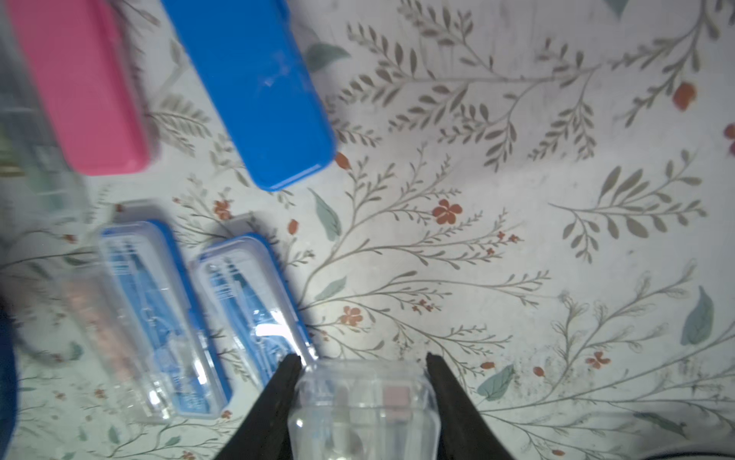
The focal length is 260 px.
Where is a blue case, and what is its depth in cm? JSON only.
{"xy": [236, 37], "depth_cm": 11.9}
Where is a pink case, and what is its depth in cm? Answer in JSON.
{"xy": [67, 32], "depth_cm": 13.0}
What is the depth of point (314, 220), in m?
0.159
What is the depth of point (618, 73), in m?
0.112
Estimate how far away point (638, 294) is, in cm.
14.1
